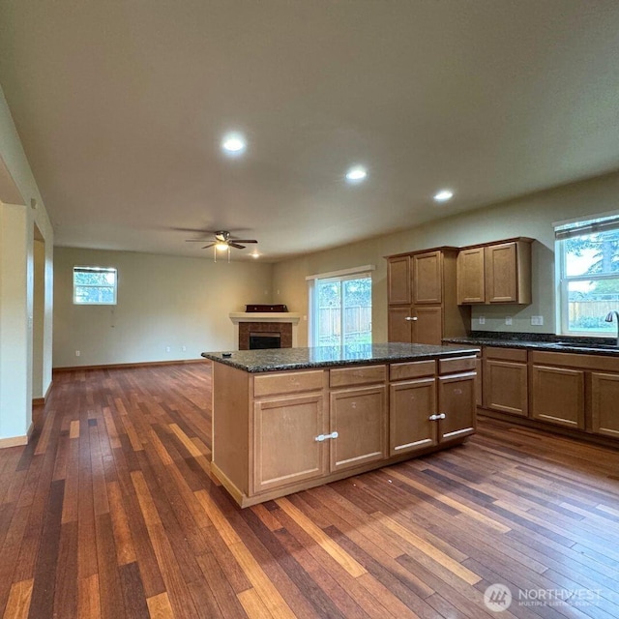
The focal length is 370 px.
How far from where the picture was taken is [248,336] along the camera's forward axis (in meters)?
9.46

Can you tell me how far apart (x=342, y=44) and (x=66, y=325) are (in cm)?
813

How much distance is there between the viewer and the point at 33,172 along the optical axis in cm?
369

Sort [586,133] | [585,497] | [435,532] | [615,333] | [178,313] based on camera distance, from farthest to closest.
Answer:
1. [178,313]
2. [615,333]
3. [586,133]
4. [585,497]
5. [435,532]

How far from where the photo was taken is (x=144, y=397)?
5.49 m

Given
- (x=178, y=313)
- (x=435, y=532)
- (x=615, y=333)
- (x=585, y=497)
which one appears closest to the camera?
(x=435, y=532)

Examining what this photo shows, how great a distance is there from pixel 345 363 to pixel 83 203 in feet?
13.6

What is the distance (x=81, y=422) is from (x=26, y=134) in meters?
2.98

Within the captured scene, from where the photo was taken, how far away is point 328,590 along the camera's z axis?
1.64m

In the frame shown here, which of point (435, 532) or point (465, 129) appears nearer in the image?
point (435, 532)

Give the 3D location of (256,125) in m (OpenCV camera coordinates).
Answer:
(-0.39, -1.38, 2.77)

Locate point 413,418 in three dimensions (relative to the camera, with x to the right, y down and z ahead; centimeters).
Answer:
(85, 89, 303)

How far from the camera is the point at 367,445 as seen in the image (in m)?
2.79

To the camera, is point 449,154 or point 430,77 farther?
point 449,154

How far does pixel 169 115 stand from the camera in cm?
263

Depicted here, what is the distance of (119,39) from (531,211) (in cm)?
447

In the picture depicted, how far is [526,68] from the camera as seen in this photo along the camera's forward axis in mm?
2145

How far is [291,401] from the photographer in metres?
2.45

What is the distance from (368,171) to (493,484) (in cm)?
291

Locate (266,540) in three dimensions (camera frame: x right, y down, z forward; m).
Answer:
(-0.23, 1.25, 2.02)

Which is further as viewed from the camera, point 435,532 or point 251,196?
point 251,196

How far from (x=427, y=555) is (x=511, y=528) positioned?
1.97 ft

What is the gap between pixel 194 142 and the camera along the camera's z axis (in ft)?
9.96
